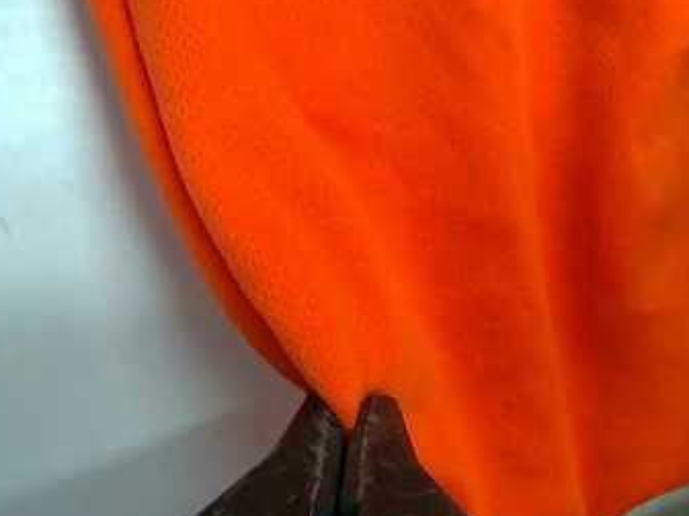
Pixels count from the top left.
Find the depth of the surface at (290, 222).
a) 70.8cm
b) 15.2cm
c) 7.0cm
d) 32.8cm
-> b
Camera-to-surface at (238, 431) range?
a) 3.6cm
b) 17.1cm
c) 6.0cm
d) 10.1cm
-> b
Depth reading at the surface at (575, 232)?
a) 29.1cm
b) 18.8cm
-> b
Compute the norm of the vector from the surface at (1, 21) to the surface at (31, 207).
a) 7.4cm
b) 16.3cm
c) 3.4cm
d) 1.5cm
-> c
